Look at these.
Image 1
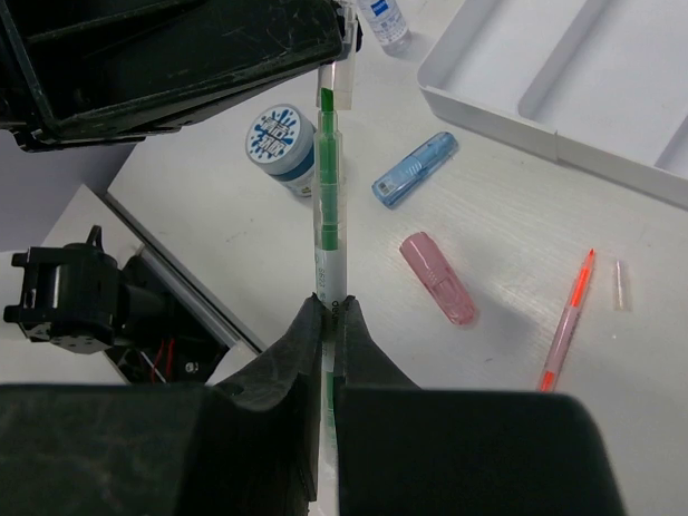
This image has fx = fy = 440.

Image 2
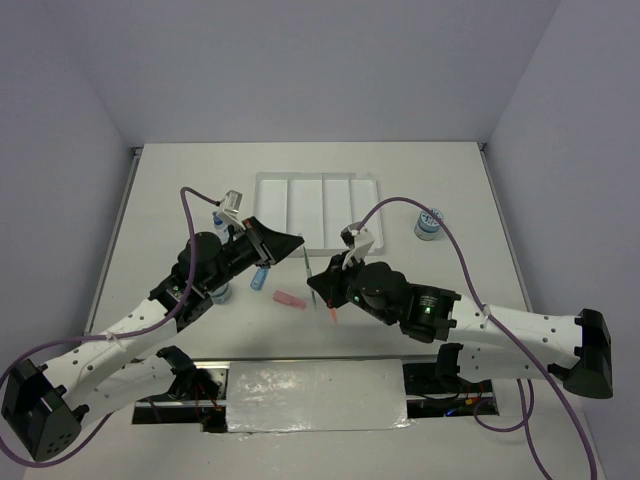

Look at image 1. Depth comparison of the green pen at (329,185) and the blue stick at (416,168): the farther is the blue stick.
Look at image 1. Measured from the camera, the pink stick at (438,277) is 34.6 cm away.
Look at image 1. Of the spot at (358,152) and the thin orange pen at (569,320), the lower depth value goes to the thin orange pen at (569,320).
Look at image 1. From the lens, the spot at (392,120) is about 42.5 cm away.
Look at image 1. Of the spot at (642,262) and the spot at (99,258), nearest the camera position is the spot at (642,262).
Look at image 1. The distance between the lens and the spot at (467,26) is 38.9 cm.
